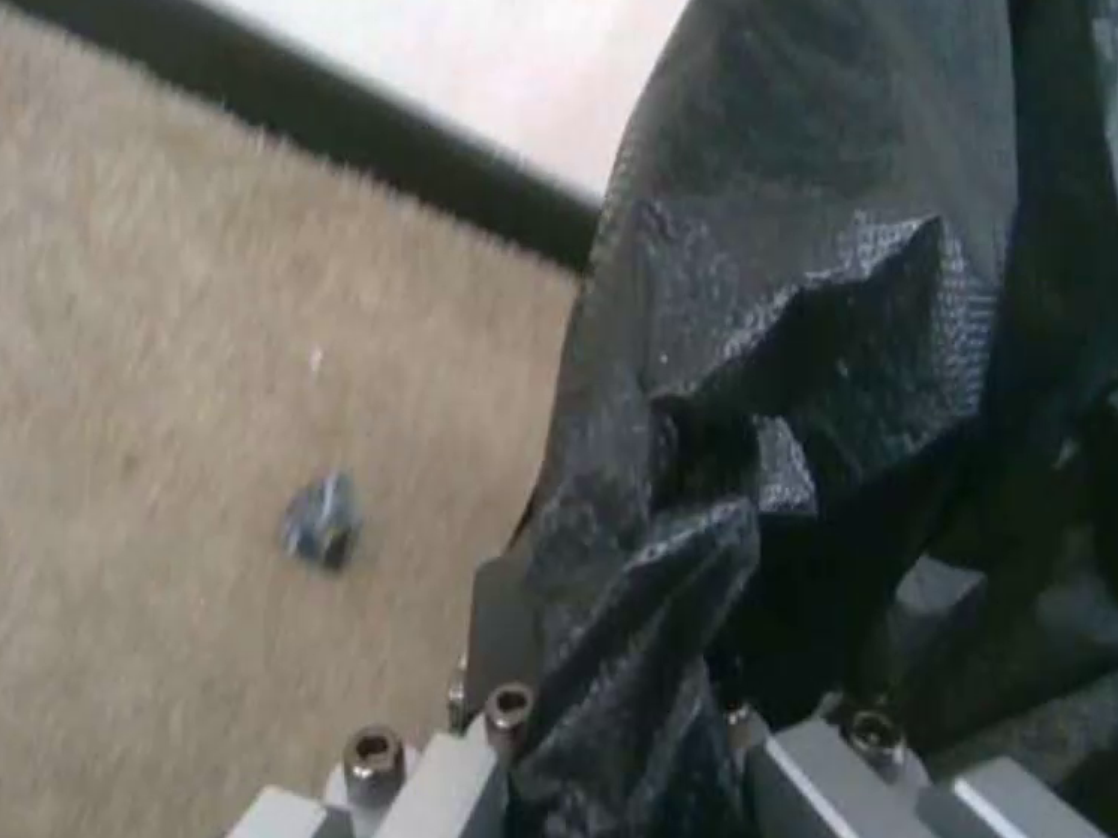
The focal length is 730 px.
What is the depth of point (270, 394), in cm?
41.1
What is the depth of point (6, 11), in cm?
42.2
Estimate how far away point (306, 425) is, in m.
0.414
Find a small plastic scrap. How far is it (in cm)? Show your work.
Position in the image: (322, 520)
Edges: (291, 503), (357, 529)
Size in pixels = √((357 - 291)² + (529 - 503)²) = 71 px
Real size ≈ 3.7 cm
Depth = focal length · real size / size in pixels = 730 · 3.7 / 71 = 38.0 cm
